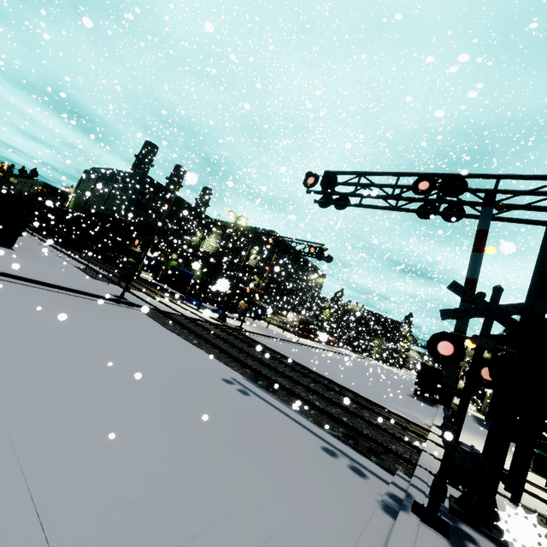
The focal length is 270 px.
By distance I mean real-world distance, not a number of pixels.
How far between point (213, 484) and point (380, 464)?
5757 millimetres

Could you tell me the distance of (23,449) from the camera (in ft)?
12.3

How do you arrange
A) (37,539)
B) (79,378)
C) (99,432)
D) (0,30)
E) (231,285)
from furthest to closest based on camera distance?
(231,285), (0,30), (79,378), (99,432), (37,539)

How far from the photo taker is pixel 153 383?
7.37 meters

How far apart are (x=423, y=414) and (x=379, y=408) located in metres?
7.24

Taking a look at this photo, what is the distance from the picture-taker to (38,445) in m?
3.91

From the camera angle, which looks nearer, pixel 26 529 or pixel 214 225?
pixel 26 529

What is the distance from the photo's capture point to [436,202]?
8.55 m

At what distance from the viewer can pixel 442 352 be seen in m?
6.15

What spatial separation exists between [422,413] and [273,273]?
32.9m

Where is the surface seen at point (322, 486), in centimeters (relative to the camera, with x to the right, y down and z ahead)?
(103, 446, 573)

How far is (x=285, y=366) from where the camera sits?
634 inches

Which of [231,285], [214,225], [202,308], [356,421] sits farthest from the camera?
[214,225]

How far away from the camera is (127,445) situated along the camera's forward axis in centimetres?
463

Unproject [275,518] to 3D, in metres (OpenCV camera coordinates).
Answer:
(0.03, 3.89, 4.35)

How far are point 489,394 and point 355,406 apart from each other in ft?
113

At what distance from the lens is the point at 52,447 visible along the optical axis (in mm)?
3986

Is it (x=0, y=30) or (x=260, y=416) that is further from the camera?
(x=0, y=30)

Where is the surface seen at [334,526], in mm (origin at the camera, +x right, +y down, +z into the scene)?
(1047, 4343, 4688)

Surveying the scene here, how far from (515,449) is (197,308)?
76.7ft

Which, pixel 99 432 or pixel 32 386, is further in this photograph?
pixel 32 386

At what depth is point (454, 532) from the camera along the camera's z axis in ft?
18.1

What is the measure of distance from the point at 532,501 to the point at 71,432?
14167 millimetres
